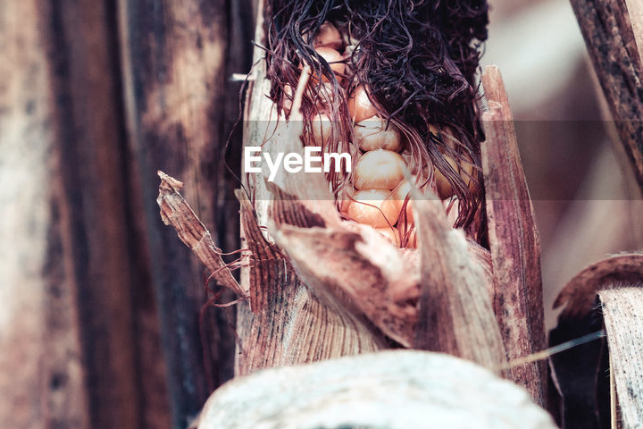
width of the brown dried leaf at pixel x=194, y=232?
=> 0.2 inches, roughly.
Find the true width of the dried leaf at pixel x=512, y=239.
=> 0.4 inches
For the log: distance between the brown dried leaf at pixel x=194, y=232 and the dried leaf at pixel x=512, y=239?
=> Best guess: 2.8 inches.
